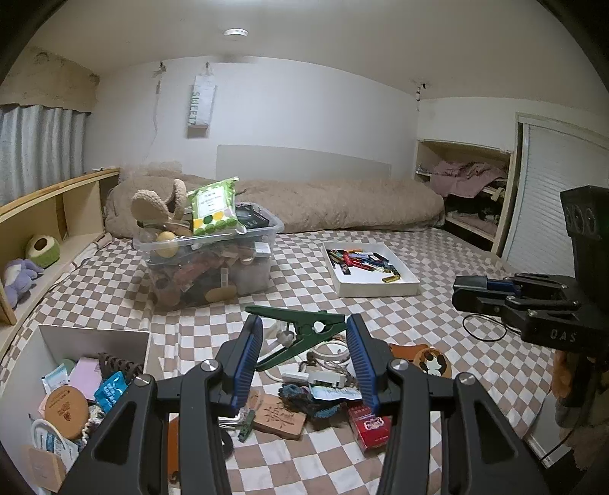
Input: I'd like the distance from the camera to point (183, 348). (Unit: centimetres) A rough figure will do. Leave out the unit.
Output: 42
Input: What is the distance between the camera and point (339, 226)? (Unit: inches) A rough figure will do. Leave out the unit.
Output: 45
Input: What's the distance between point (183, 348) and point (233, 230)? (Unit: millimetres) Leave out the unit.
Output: 282
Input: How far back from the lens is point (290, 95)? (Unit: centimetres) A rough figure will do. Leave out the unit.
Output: 111
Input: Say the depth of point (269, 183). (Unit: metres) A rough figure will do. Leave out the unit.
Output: 1.19
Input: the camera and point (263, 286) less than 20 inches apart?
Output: no
